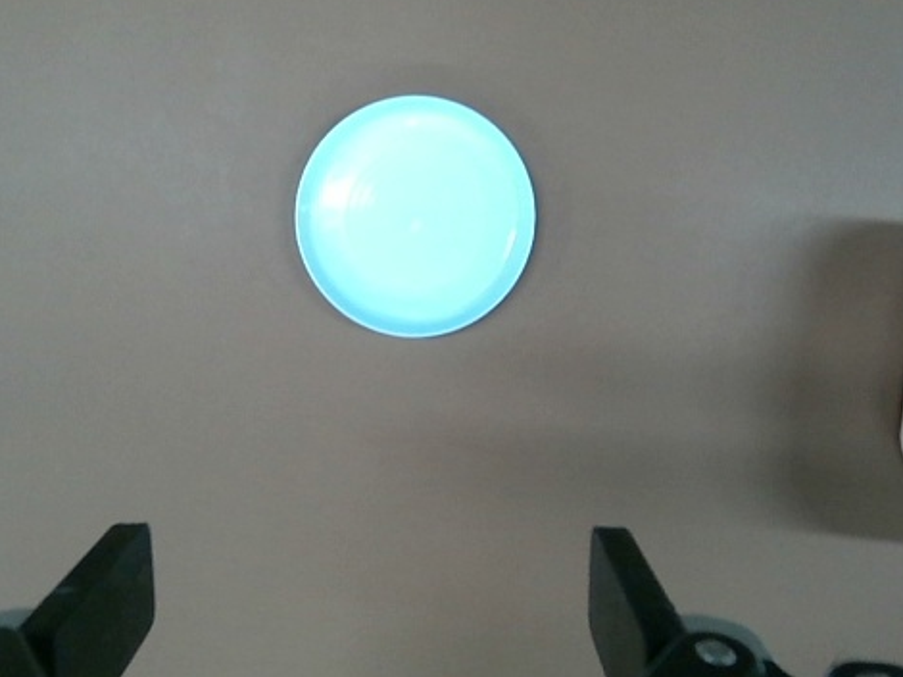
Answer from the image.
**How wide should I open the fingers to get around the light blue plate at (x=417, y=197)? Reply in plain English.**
About 7.3 inches.

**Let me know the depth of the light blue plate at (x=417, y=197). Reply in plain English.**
23.1 inches.

